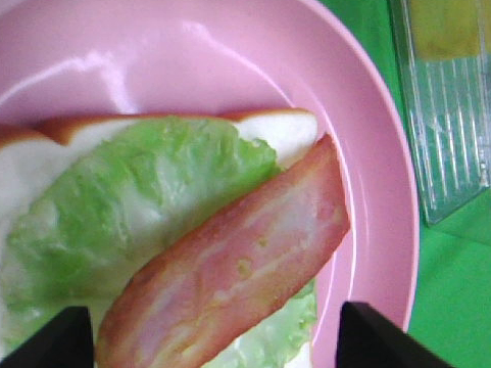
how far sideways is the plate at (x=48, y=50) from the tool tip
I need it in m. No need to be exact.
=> 0.05 metres left
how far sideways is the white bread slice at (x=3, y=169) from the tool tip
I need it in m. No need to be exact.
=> 0.06 metres left
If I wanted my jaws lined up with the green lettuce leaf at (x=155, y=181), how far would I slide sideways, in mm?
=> 17 millimetres left
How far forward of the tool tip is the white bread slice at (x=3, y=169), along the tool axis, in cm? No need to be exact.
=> 3 centimetres
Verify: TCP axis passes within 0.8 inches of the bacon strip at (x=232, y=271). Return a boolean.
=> true
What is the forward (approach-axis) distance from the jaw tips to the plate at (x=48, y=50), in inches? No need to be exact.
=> 2 inches
